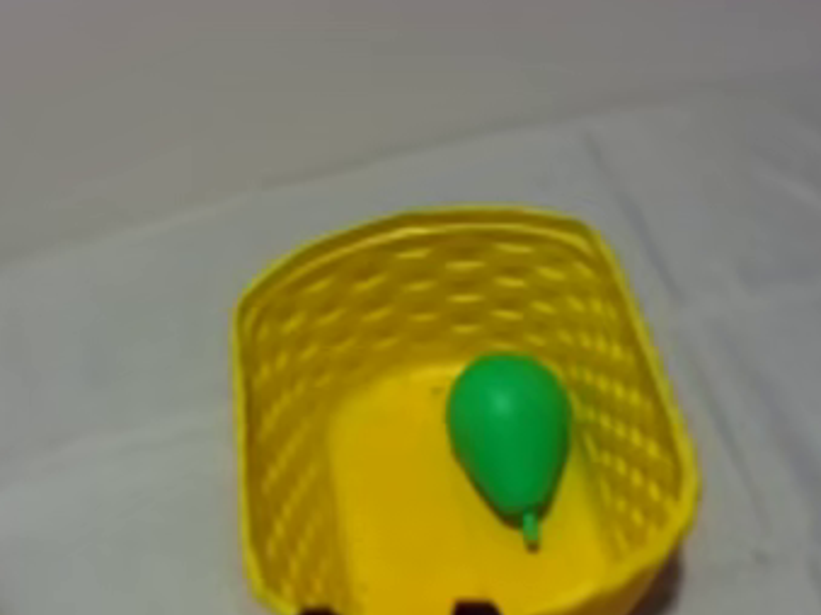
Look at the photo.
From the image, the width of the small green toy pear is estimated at 6 cm.
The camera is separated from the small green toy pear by 44 cm.
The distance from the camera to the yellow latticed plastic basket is 46 cm.
